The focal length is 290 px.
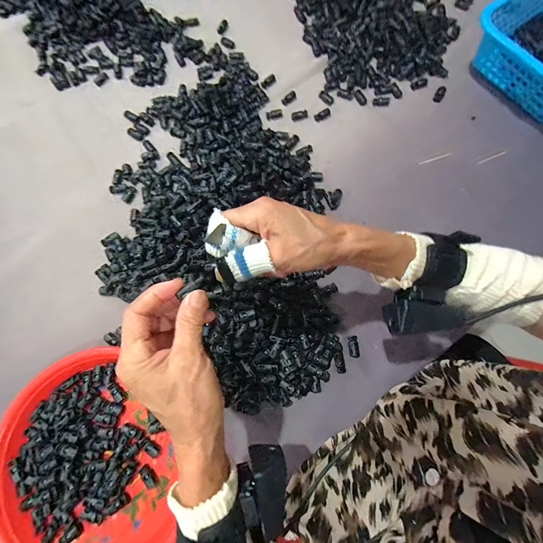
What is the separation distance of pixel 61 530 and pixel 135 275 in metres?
0.32

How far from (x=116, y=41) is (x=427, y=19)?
571 mm

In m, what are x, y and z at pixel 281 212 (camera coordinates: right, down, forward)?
(0.008, -0.046, 0.230)

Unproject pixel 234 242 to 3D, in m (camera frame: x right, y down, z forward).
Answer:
(-0.030, -0.023, 0.235)

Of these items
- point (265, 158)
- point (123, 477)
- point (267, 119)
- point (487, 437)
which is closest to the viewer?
point (487, 437)

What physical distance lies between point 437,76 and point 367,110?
0.14 meters

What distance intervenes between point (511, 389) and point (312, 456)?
0.742 ft

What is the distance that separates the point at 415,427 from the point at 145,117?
1.955 feet

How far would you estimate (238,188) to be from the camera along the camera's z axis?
414 millimetres

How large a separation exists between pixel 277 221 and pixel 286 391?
24.4cm

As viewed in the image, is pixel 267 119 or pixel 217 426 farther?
pixel 267 119

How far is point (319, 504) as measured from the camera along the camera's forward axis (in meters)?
0.32

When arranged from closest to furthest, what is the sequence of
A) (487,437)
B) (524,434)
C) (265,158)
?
1. (524,434)
2. (487,437)
3. (265,158)

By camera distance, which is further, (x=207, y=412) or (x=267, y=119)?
(x=267, y=119)

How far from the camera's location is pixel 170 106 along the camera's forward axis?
49.6 cm

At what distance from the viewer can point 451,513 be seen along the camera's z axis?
0.685 feet

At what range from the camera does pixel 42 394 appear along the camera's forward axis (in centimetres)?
39.4

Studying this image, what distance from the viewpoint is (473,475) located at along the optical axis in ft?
0.73

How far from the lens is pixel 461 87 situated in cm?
50.3

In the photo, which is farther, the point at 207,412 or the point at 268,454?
the point at 268,454

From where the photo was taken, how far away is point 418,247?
0.825 ft

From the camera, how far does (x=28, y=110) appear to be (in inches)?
20.82

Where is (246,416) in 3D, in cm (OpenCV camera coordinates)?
(-3.3, 19.0, 38.3)
